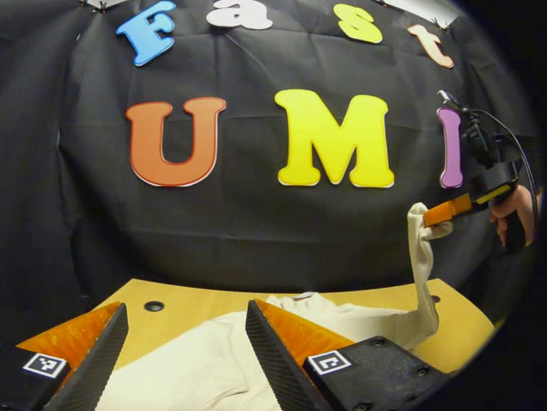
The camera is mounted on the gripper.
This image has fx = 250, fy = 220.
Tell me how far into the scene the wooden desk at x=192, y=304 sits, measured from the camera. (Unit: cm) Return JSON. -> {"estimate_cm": 52.7}
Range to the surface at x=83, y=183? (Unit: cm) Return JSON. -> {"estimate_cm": 58.5}
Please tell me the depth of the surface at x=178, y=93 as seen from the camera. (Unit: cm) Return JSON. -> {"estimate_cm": 61.8}
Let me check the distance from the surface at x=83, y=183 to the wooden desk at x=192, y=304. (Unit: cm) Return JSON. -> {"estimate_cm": 54.6}
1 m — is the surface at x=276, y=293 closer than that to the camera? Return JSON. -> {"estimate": true}
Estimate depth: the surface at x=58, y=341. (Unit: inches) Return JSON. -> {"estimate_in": 2.3}
